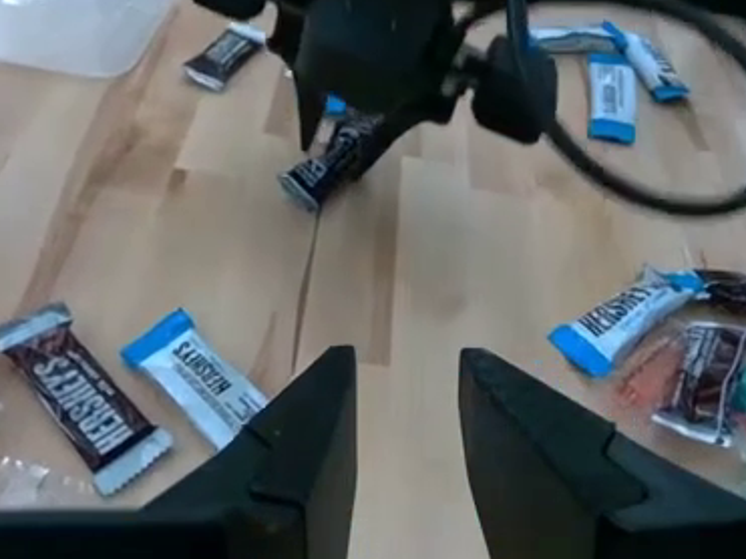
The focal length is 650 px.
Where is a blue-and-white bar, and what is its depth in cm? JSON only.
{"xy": [198, 373], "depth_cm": 27.7}
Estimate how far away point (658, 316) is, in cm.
33.3
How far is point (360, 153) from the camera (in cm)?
37.7
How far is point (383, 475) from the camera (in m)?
0.272
